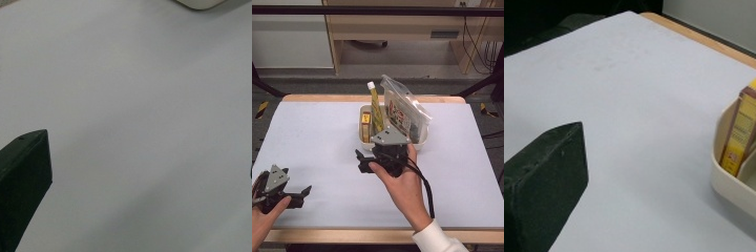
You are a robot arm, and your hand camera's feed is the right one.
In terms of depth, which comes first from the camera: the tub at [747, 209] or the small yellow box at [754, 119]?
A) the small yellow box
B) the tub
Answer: A
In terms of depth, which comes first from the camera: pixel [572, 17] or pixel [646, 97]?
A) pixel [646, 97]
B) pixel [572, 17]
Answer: A
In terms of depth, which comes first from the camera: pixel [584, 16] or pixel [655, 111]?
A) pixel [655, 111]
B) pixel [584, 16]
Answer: A
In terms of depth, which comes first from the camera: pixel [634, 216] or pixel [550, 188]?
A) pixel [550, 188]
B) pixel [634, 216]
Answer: A
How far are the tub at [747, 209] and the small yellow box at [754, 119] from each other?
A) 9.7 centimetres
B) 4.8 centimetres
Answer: A
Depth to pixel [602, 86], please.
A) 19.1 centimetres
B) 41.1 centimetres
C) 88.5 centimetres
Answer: B
